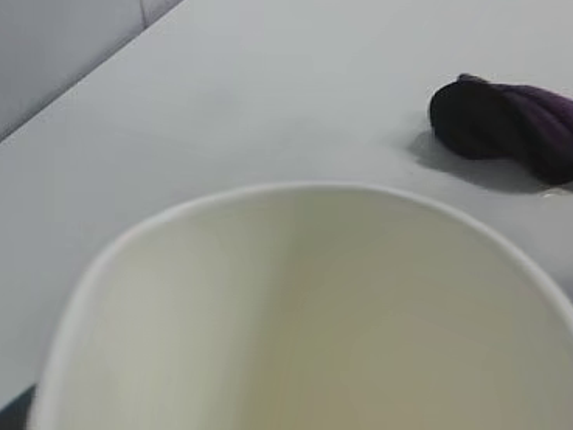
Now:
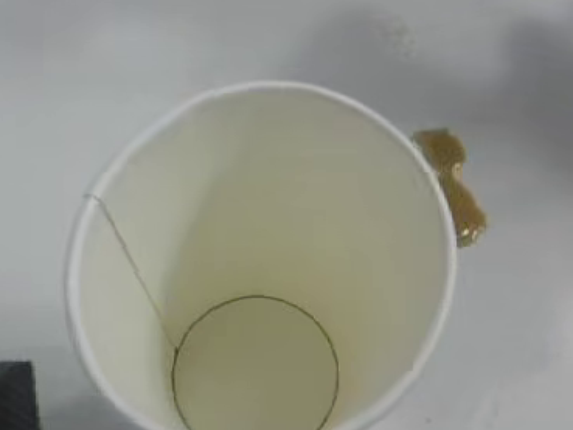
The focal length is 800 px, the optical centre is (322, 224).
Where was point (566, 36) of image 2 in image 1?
out of view
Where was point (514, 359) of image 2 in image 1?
out of view
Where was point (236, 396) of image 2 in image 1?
out of view
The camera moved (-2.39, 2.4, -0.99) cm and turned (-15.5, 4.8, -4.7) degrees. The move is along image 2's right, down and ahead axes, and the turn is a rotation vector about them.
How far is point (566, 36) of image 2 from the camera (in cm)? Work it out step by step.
In image 1: out of view, so can't triangulate
Depth by eye ≈ 36.0 cm
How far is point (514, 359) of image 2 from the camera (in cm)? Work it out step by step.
In image 1: out of view, so can't triangulate
Depth by eye ≈ 30.2 cm
